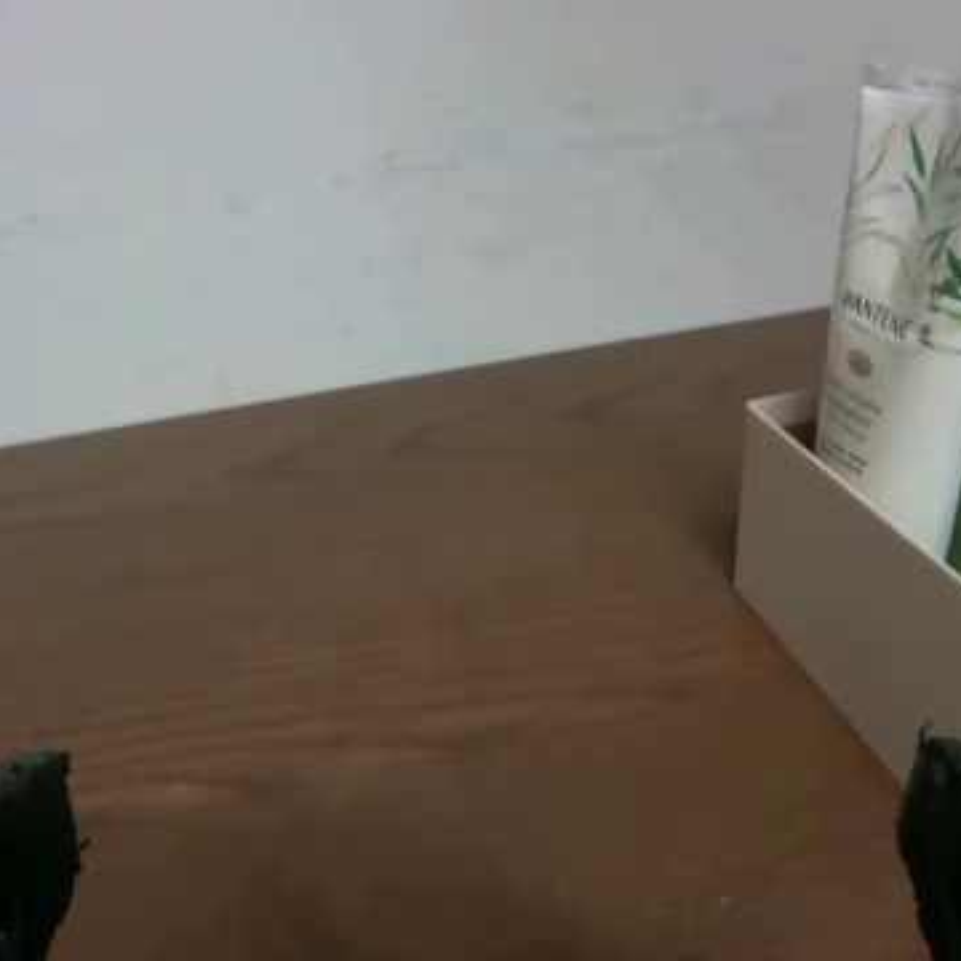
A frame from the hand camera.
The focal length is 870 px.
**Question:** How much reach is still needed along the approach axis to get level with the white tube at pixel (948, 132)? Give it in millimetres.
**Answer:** Around 188 mm forward.

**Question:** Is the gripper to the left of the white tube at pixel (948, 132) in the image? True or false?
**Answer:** true

